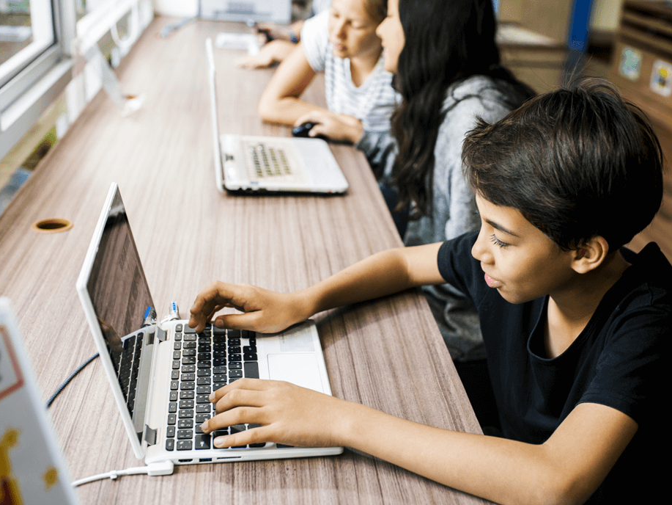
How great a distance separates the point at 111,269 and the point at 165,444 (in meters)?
0.20

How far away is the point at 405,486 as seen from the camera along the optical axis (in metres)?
0.67

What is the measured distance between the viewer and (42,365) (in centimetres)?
82

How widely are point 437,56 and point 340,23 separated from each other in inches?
18.1

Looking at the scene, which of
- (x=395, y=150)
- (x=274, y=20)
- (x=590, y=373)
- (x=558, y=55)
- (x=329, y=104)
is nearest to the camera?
(x=590, y=373)

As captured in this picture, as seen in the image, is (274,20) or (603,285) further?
(274,20)

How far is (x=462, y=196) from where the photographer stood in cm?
125

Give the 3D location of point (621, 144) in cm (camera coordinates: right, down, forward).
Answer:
(34, -13, 74)

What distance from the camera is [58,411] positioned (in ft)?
2.45

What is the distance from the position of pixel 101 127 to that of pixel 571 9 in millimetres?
5751

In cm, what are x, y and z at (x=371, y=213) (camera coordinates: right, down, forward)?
(7, -8, 131)

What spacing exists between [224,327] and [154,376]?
0.45ft

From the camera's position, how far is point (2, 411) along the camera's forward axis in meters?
0.41

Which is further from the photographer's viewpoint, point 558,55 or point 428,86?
point 558,55

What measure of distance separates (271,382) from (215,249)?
433mm

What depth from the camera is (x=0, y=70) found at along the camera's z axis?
1.45 meters

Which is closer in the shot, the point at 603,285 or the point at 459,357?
the point at 603,285

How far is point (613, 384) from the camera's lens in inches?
27.5

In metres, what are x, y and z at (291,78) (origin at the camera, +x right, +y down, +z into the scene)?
(-0.13, -0.52, 1.92)

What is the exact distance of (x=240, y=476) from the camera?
0.67m

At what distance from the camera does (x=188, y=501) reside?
2.10 ft

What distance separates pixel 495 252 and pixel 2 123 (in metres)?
1.06

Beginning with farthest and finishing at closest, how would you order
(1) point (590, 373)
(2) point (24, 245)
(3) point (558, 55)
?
(3) point (558, 55), (2) point (24, 245), (1) point (590, 373)
